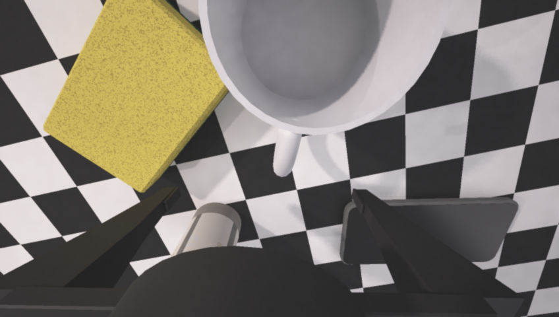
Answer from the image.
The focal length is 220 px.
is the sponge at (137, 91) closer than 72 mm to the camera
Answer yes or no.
no
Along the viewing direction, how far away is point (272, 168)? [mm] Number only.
190
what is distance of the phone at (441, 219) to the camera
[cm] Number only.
20.2
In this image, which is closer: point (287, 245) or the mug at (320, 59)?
mug at (320, 59)
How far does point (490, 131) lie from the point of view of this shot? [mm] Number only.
177
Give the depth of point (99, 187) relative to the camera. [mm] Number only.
198
